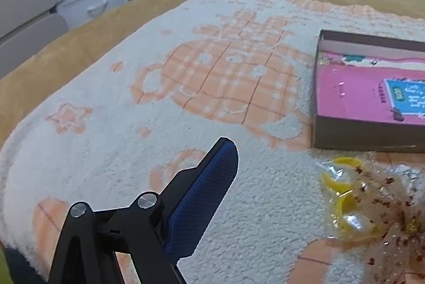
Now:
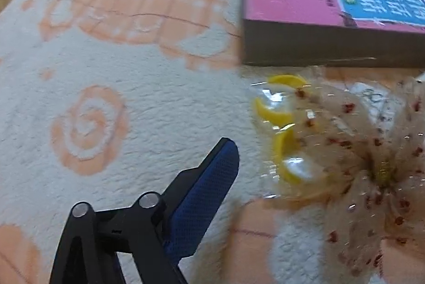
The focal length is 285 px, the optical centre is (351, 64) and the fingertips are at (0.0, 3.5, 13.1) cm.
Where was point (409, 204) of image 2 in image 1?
out of view
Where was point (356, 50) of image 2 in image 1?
[402, 139]
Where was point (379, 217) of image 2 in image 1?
[405, 254]
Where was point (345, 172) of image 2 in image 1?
[384, 222]
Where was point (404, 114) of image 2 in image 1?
out of view
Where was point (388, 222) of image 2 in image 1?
[412, 259]
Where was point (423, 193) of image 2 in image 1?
out of view
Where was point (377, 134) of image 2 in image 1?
[409, 199]
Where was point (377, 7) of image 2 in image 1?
[422, 103]
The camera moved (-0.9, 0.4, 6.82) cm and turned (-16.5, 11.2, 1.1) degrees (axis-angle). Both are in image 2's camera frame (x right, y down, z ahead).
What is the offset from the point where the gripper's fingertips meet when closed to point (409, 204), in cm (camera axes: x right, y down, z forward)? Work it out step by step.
Match in image 1: out of view, so can't triangulate
Depth: about 12.3 cm
Right of the camera: about 2.8 cm
Down from the camera: about 6.7 cm
Offset = (right, down, depth) - fingertips = (2.8, 6.7, 12.3) - (0.0, 3.5, 13.1) = (2.8, 3.2, -0.8) cm
Would closing now pinch that exact spot? no
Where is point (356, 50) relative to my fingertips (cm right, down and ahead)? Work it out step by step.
Match in image 1: (402, 139)
Lens distortion: too large to triangulate
Depth: about 21.7 cm
Right of the camera = (x - centre x) * depth / focal length = (356 - 351) * 21.7 / 285 = 0.4 cm
Down from the camera = (y - centre y) * depth / focal length = (50 - 64) * 21.7 / 285 = -1.1 cm
Offset = (right, down, depth) - fingertips = (0.4, -1.1, 21.7) - (0.0, 3.5, 13.1) = (0.4, -4.6, 8.6) cm
Would closing now pinch that exact spot? no
